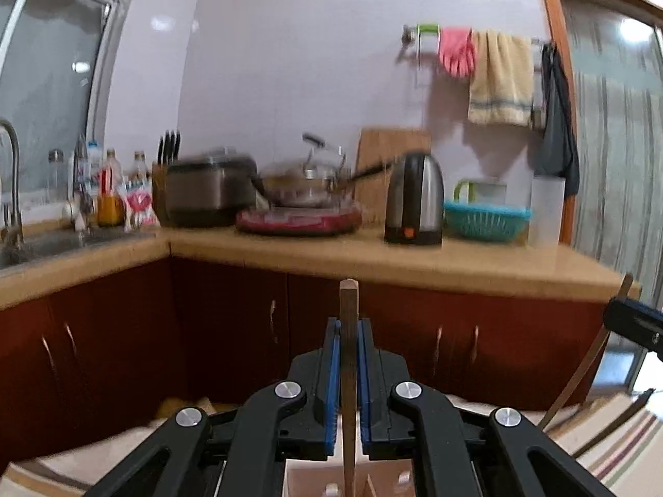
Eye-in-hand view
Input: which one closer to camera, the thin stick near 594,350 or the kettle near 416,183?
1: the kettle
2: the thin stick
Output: 2
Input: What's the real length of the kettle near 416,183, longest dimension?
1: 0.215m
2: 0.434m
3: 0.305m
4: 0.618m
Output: 1
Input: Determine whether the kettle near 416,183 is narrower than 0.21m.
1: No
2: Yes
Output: 2
